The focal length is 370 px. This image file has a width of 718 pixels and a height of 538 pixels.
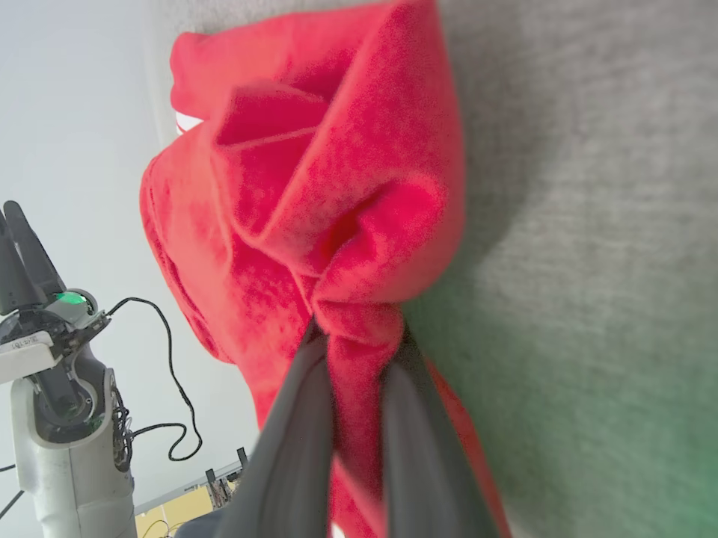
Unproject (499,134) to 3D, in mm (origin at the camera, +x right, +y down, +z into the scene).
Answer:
(27, -26, 71)

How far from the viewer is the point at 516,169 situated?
0.231 ft

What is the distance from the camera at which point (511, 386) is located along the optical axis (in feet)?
0.293

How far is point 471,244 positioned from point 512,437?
51 mm

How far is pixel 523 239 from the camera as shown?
7.4cm

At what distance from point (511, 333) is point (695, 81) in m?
0.055

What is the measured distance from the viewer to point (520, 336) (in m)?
0.082

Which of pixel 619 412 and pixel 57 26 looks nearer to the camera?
pixel 619 412

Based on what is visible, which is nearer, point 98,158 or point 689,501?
point 689,501

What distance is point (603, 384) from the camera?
0.228 ft

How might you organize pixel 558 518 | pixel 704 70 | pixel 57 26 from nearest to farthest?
1. pixel 704 70
2. pixel 558 518
3. pixel 57 26

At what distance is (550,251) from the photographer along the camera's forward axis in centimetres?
7.0

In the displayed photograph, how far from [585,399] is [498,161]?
5.1 centimetres

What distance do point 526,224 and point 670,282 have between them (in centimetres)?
2.5

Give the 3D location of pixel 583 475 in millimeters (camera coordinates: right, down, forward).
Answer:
(49, 46, 80)

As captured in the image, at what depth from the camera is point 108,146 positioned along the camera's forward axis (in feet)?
1.961

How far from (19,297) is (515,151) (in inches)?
12.51

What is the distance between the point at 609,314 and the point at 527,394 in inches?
1.19

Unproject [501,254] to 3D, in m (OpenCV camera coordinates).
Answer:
(0.031, -0.003, 0.079)

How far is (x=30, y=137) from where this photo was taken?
0.559 meters

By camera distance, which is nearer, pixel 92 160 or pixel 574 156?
pixel 574 156

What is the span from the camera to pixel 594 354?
7.0cm

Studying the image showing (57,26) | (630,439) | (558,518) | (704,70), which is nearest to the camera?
(704,70)
